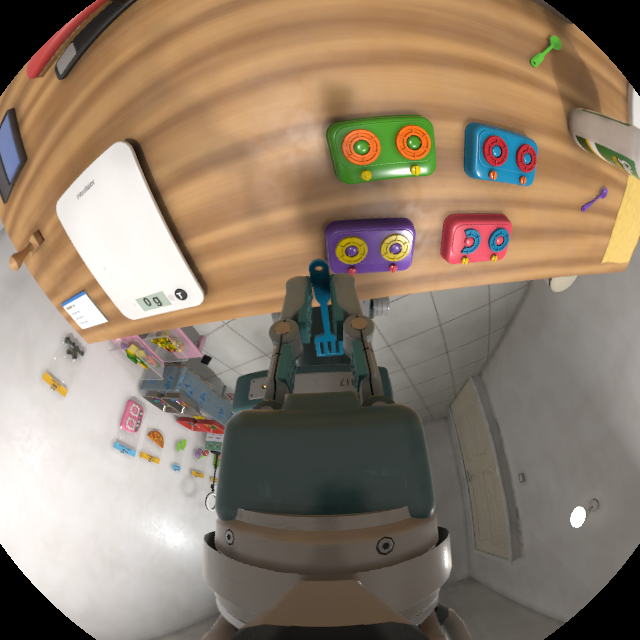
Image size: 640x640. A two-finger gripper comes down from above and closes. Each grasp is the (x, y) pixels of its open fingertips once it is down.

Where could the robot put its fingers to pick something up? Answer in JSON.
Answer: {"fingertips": [[376, 105], [388, 188]]}

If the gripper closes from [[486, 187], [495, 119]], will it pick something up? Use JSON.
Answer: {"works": true}

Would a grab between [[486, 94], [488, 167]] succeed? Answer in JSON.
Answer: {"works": false, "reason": "finger_hits_object"}

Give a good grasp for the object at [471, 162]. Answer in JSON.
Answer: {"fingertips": [[497, 189], [503, 120]]}

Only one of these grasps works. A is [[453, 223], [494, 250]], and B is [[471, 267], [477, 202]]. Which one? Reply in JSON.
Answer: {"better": "B", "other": "too_narrow"}

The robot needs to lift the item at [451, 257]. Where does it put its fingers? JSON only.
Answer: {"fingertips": [[470, 265], [481, 206]]}

